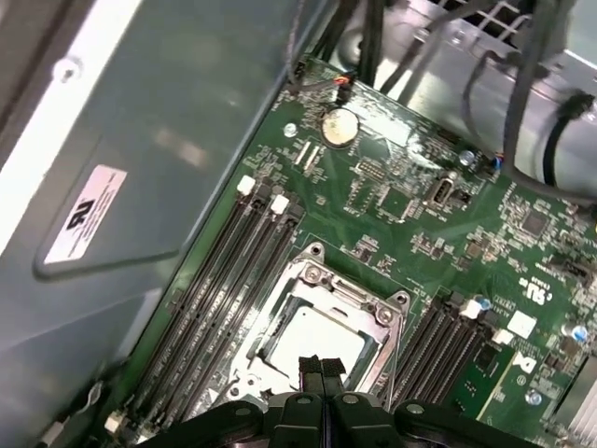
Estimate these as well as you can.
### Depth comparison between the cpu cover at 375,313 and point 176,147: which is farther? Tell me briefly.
Farther: the cpu cover at 375,313

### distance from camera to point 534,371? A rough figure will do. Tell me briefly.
It's about 208mm away.

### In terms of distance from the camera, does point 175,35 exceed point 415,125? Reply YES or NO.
NO.

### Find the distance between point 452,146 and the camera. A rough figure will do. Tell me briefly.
About 208mm from the camera.

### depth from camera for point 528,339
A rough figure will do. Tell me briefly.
Looks like 208mm.

